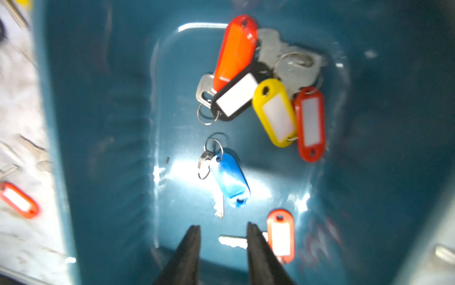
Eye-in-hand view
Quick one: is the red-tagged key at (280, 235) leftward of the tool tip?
nope
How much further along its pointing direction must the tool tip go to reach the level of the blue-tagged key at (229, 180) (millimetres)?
roughly 41 millimetres
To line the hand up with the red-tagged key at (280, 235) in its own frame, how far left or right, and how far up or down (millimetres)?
right by 47 millimetres; down by 39 millimetres
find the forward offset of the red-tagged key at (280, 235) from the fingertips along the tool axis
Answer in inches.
roughly 1.0 inches
